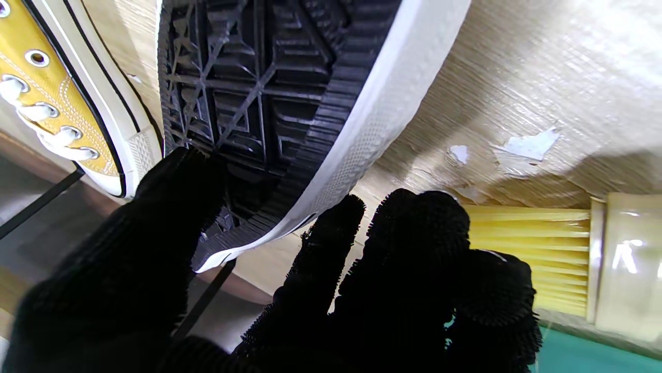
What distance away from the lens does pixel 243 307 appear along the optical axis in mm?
445

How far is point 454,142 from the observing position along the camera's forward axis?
115mm

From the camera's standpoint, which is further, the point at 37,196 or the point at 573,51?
the point at 37,196

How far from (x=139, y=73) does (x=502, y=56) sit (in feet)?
0.65

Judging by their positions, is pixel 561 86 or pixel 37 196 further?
pixel 37 196

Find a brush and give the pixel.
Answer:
(579, 258)

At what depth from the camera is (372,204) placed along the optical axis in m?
0.17

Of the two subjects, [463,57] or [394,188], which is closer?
[463,57]

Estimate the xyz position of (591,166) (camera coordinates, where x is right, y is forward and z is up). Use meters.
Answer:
(0.094, 0.098, 0.011)

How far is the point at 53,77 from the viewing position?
152 mm

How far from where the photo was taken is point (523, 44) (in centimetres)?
8.2

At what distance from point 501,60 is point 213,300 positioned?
46.4 cm

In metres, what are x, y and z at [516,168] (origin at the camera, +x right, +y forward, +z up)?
(0.076, 0.111, 0.012)

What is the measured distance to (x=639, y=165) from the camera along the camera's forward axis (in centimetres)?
9.1

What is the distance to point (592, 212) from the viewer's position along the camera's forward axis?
4.01 inches

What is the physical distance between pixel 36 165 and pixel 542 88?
67.4cm

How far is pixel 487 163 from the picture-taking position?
115 mm

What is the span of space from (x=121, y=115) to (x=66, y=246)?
14.83 inches
